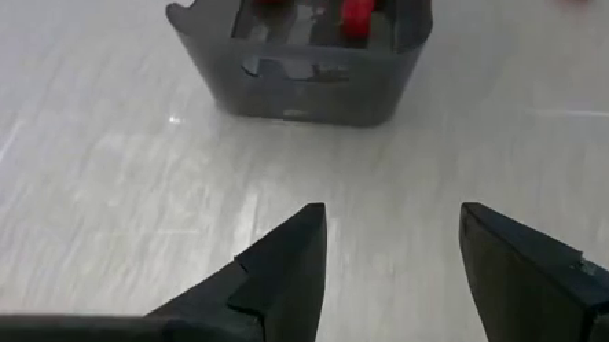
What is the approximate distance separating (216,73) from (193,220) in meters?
0.086

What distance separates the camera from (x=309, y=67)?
0.233 m

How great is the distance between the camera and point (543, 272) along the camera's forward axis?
0.219 ft

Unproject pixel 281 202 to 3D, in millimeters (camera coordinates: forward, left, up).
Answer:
(270, 13, -19)

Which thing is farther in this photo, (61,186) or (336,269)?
(61,186)

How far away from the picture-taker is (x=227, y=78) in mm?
255

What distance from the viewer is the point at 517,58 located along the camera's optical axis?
12.28 inches

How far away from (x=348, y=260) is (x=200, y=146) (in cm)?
11.8

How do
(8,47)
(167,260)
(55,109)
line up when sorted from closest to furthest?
(167,260)
(55,109)
(8,47)

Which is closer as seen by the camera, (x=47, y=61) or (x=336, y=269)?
(x=336, y=269)

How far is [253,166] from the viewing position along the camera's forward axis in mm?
281

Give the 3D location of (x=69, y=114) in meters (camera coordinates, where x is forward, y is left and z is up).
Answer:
(0.303, 0.151, 0.037)

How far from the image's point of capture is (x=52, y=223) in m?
0.270

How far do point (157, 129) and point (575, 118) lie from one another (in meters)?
0.280

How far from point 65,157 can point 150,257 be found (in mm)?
89

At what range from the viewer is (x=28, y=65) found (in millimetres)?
323

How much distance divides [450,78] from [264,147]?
0.456ft

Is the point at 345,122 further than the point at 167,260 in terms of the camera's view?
Yes

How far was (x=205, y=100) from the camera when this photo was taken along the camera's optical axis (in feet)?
0.999

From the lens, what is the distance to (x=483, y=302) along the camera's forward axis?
0.091m

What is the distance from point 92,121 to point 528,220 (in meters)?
0.281

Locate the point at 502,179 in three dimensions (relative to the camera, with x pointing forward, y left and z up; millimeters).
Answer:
(270, -125, -5)

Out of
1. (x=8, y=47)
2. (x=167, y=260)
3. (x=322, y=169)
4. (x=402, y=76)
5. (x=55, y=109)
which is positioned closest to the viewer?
(x=402, y=76)
